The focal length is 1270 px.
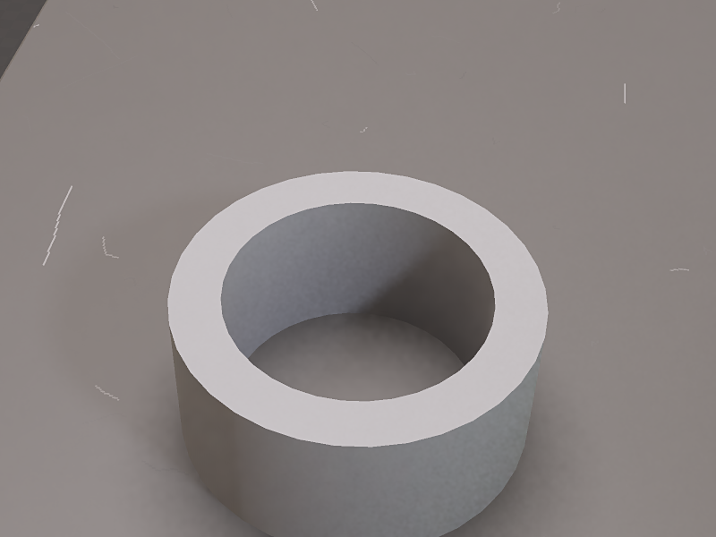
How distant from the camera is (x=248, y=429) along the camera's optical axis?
0.324 m

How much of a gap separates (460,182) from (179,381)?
6.05 inches

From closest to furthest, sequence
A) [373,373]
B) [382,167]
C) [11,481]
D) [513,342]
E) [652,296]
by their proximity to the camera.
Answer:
[513,342]
[11,481]
[373,373]
[652,296]
[382,167]

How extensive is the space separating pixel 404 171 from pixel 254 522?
0.160 metres

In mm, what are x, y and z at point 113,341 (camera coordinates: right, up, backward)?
(-77, -23, -403)

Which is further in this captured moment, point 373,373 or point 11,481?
point 373,373

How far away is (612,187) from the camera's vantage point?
46.1 cm

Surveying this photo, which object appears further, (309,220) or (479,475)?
(309,220)

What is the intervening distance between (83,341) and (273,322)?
0.060 m

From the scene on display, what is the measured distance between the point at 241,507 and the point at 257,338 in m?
0.064

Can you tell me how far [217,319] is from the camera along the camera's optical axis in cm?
34.5

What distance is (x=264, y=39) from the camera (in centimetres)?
52.1

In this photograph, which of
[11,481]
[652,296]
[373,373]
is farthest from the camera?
[652,296]

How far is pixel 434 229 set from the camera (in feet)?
1.237

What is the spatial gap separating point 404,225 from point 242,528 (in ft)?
0.331

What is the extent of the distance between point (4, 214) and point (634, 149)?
23.0cm

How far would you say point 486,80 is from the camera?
0.505 meters

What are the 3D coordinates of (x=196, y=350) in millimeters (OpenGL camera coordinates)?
(-43, -22, -337)

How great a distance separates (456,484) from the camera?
1.114 feet

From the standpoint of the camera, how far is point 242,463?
13.24 inches

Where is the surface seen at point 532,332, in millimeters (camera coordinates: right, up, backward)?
(47, -17, -344)

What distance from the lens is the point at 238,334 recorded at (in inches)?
15.13
